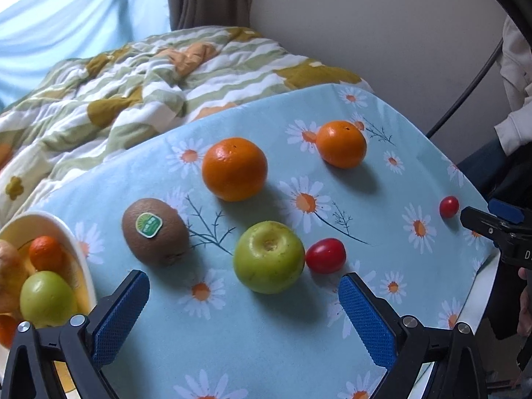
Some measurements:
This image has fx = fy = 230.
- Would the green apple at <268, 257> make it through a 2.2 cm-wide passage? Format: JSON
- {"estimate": false}
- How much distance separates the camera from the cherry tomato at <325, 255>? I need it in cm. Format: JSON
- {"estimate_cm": 17.0}
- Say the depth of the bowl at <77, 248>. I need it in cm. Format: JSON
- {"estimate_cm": 14.2}
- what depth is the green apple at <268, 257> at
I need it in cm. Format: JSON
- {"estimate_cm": 14.4}
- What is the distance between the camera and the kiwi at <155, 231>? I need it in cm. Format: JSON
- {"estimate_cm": 15.6}
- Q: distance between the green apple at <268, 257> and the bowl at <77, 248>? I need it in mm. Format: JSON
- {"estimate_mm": 148}
